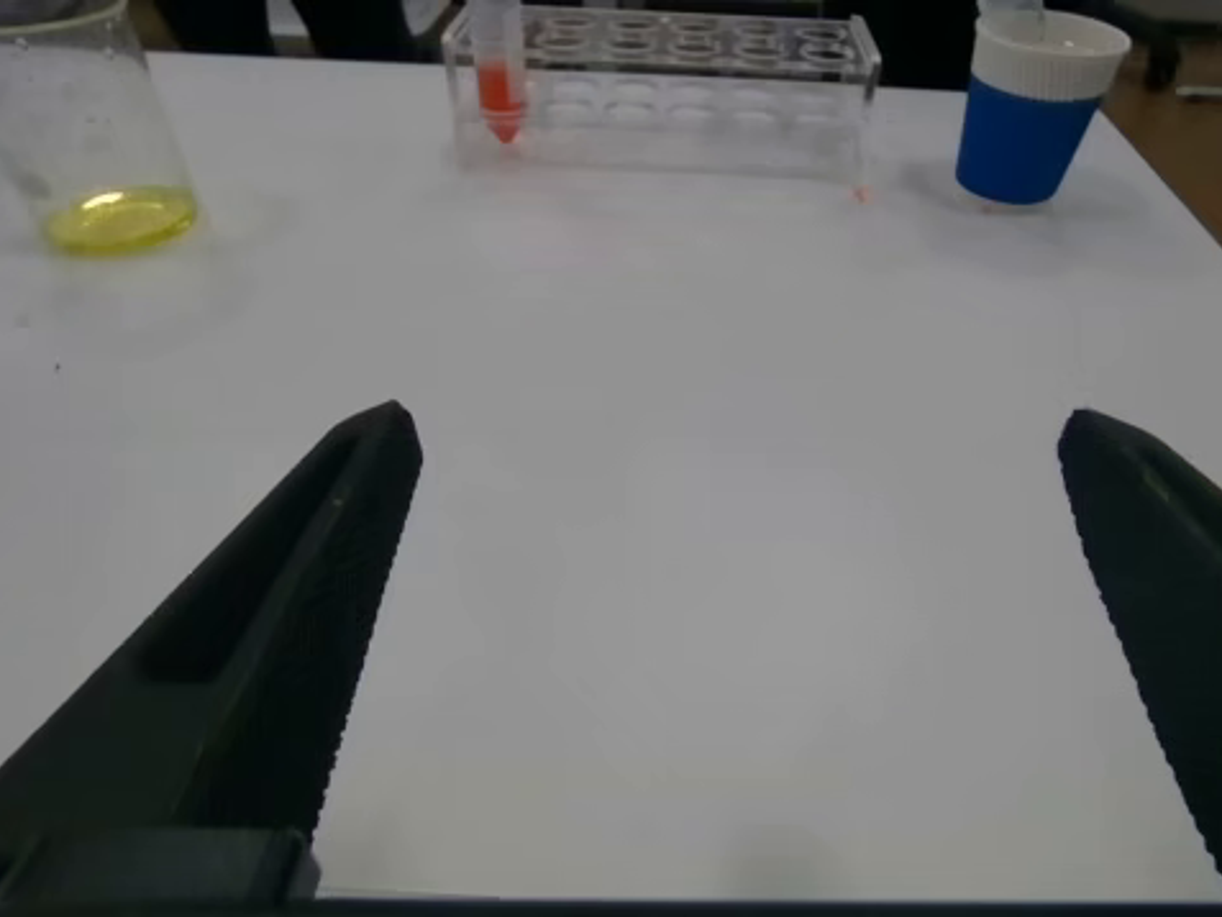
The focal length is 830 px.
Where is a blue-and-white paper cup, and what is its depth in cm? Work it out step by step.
Location: (1038, 80)
Endpoints: (969, 98), (1091, 116)
Size in the image = sqrt((1091 - 969)^2 + (116 - 98)^2) = 123 px
Real size ≈ 6.3 cm
Distance from the camera = focal length * real size / size in the image = 830 * 6.3 / 123 = 42.5 cm
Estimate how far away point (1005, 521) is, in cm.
30.6
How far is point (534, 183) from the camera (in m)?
0.489
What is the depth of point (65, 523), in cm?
28.9
